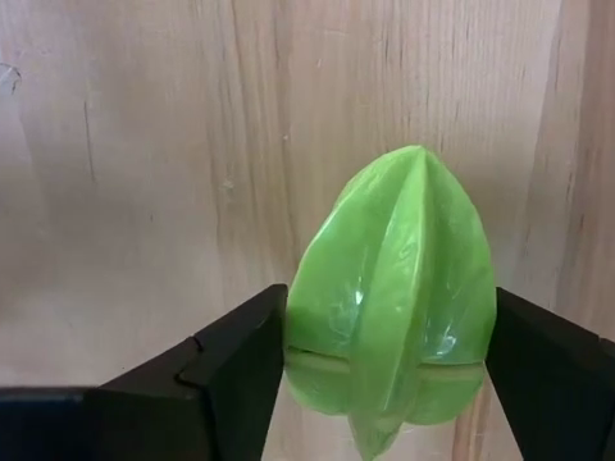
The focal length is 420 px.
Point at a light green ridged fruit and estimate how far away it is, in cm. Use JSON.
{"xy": [388, 331], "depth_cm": 8.2}
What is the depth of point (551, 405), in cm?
7.4
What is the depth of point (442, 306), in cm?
8.7
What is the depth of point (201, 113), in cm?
10.8
